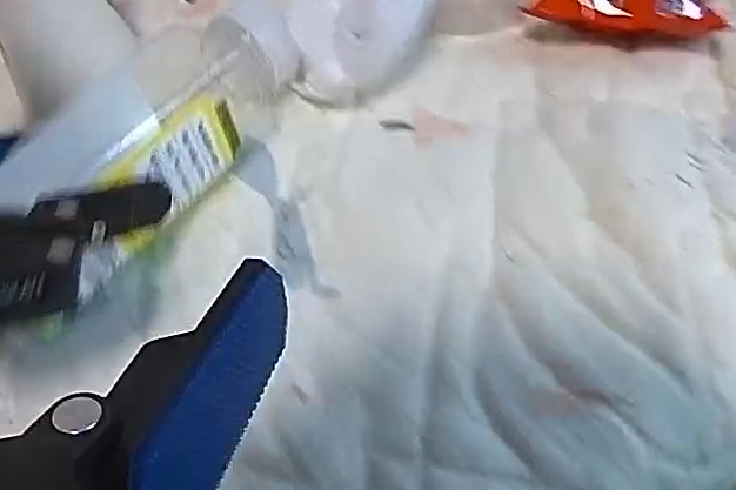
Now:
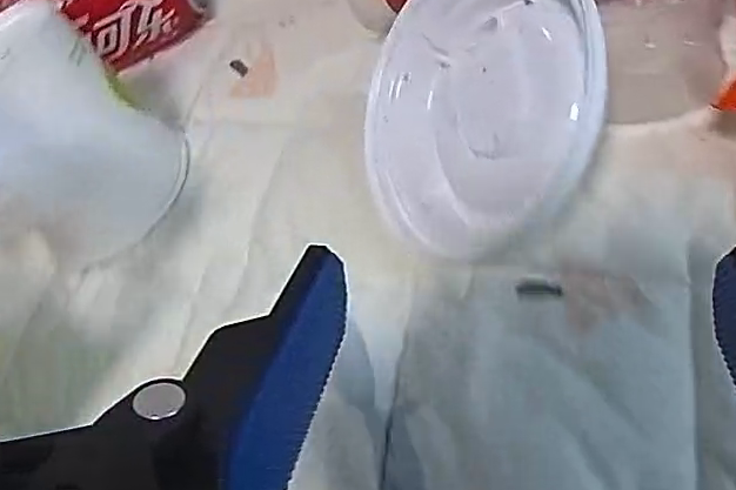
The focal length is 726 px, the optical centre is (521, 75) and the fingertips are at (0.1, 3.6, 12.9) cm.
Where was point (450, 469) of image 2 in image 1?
[327, 230]
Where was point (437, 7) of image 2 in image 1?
out of view
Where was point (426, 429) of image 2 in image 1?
[311, 207]
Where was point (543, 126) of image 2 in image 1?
[406, 19]
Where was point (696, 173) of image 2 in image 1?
[511, 60]
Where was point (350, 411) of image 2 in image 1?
[259, 199]
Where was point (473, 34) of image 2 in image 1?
out of view
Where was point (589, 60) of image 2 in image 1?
out of view
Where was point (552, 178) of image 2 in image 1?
[409, 54]
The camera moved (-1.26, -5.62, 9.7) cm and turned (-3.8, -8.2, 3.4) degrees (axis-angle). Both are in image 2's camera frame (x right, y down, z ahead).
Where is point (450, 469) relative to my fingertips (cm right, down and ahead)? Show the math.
Match in image 1: (327, 230)
Lens distortion: too large to triangulate
Depth by eye ≈ 15.9 cm
Right of the camera ≈ -1.7 cm
Down from the camera ≈ 9.7 cm
From the fingertips = (right, down, depth) - fingertips = (-1.7, 9.7, 15.9) - (0.1, 3.6, 12.9) = (-1.8, 6.1, 3.0) cm
Between the fingers? no
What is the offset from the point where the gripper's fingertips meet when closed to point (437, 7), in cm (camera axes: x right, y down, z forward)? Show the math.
Match in image 1: out of view, so can't triangulate
Depth by eye ≈ 23.0 cm
Right of the camera = (x - centre x) * depth / focal length = (437 - 521) * 23.0 / 726 = -2.7 cm
Down from the camera = (y - centre y) * depth / focal length = (7 - 75) * 23.0 / 726 = -2.2 cm
From the fingertips = (right, down, depth) - fingertips = (-2.7, -2.2, 23.0) - (0.1, 3.6, 12.9) = (-2.8, -5.8, 10.1) cm
Between the fingers? no
